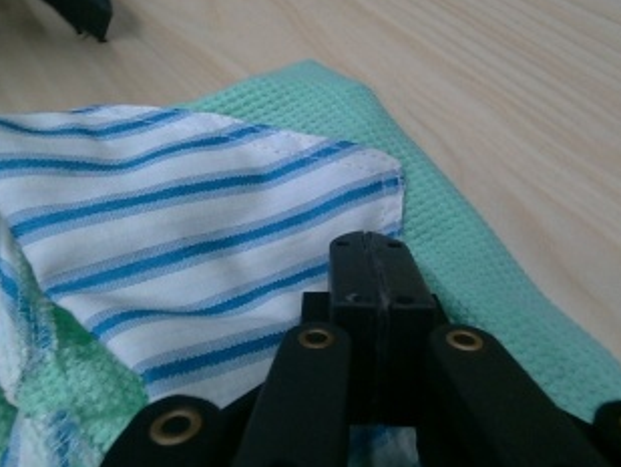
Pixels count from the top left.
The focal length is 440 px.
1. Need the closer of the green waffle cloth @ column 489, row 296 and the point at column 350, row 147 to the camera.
The green waffle cloth @ column 489, row 296
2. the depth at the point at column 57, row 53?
189 millimeters
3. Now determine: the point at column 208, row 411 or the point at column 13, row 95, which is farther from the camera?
The point at column 13, row 95
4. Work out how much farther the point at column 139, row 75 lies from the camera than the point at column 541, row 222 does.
48 millimeters
